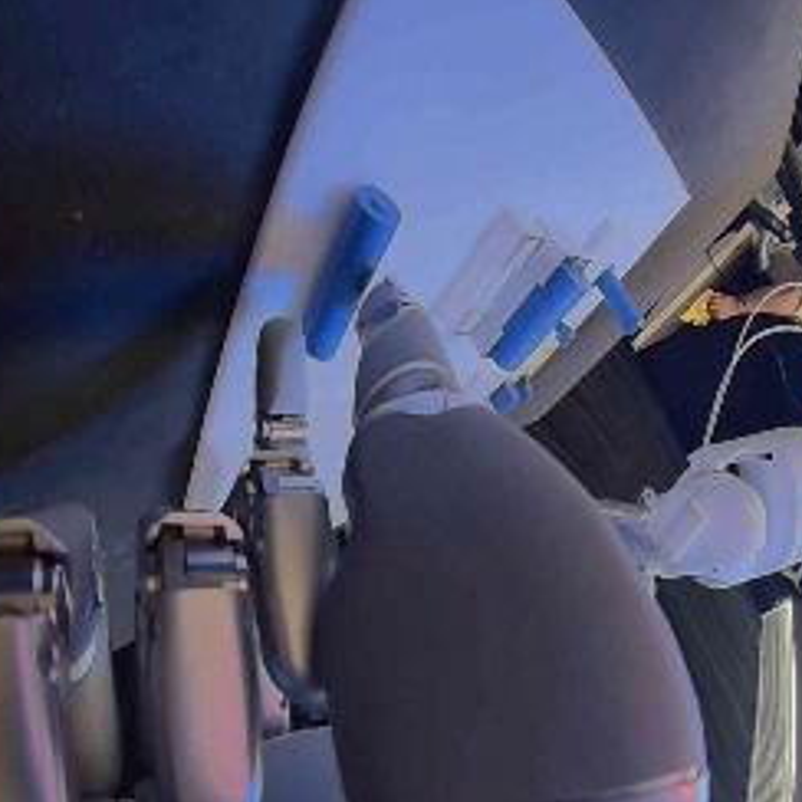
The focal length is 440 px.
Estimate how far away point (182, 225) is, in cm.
9.7
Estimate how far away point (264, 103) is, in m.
0.085
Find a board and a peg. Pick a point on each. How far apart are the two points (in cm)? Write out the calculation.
Board: at (451, 110), depth ~ 11.2 cm
Peg: at (346, 271), depth ~ 12.2 cm
Offset across the image ~ 4.9 cm
Depth offset = 12.2 - 11.2 = 1.0 cm
Total distance = sqrt(offset across the image**2 + depth offset**2) = sqrt(4.9**2 + 1.0**2) = 5.0 cm
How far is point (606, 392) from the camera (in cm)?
204.6
